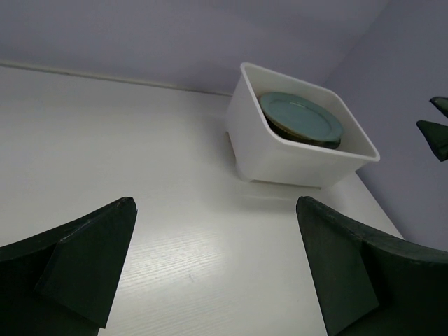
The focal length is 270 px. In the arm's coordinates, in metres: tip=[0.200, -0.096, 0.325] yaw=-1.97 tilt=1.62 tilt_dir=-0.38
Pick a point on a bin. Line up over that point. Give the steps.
Bin: at (280, 157)
Going straight down, the gripper lands at: (124, 330)
Offset right in the picture: about 0.220 m
Offset up in the picture: about 0.310 m
Picture right, in the arm's axes = (cos(yaw), sin(yaw)) = (cos(-1.97), sin(-1.97)) = (-0.389, -0.921)
Picture up, in the arm's axes = (-sin(yaw), cos(yaw)) = (0.921, -0.389)
Move = offset right * picture right + offset up * picture up = 0.220 * (-0.389, -0.921) + 0.310 * (0.921, -0.389) = (0.200, -0.323) m
New position = tip + move = (0.200, -0.096) + (0.200, -0.323) = (0.400, -0.419) m
Distance to move = sqrt(0.200^2 + (-0.323)^2) = 0.380 m
Lined up already (within 0.02 m)? 0.380 >= 0.02, so no
